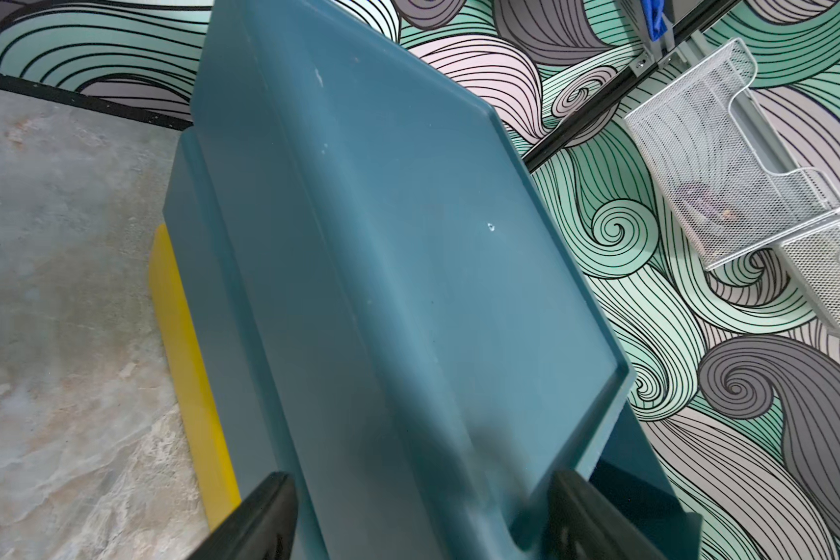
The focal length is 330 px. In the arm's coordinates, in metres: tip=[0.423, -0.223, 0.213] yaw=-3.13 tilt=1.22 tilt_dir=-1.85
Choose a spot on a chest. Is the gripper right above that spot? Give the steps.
Chest: at (390, 229)
Where the gripper would land: (423, 483)
Error right in the image ≈ -0.027 m
Error up in the image ≈ 0.069 m
Image right, in the arm's axes = (cos(yaw), sin(yaw)) = (cos(-3.13), sin(-3.13)) = (-1.000, -0.012)
Image up, in the arm's axes = (-sin(yaw), cos(yaw)) = (0.012, -1.000)
Move = error right × image right + error up × image up = -0.027 × (-1.000, -0.012) + 0.069 × (0.012, -1.000) = (0.028, -0.069) m
Target = tip + move = (0.423, -0.223) + (0.028, -0.069) = (0.451, -0.292) m
Distance to move = √(0.028² + (-0.069)²) = 0.074 m
Lined up (within 0.02 m)? 0.074 ≥ 0.02, so no
